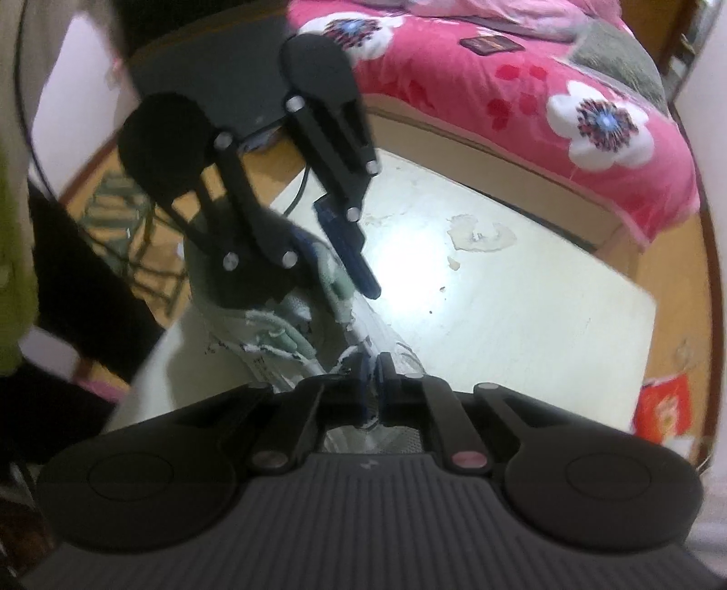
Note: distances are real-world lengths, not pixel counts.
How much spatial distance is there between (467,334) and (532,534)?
0.234 meters

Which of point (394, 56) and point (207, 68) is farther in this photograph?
point (394, 56)

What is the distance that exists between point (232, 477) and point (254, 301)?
123 millimetres

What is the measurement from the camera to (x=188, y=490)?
0.042 metres

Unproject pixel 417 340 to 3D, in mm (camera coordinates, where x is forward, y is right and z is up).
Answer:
(261, 39, -44)

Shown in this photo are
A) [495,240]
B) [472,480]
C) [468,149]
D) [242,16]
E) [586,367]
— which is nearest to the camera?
[472,480]

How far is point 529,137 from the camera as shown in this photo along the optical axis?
623 mm

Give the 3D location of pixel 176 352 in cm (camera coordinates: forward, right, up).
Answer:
(25.5, -16.6, -6.0)

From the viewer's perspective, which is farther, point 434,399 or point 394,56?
point 394,56

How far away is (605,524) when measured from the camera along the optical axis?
0.032m

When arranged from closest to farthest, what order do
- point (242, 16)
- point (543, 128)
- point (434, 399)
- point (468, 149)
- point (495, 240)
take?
point (434, 399)
point (242, 16)
point (495, 240)
point (543, 128)
point (468, 149)

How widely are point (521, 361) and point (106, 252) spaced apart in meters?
0.886

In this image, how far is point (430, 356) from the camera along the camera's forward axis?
0.255 m

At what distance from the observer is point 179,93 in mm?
114

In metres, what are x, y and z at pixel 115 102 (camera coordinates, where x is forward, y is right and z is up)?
(1.290, -1.409, 1.014)

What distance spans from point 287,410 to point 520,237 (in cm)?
28.4

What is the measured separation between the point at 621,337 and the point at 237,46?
36.4cm

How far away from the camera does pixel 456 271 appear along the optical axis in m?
0.285

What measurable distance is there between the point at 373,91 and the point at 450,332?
2.216ft

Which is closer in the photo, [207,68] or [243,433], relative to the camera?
[243,433]

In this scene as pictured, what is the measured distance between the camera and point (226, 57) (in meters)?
0.119

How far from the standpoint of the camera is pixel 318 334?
0.173 meters

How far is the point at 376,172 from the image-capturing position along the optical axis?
171 millimetres
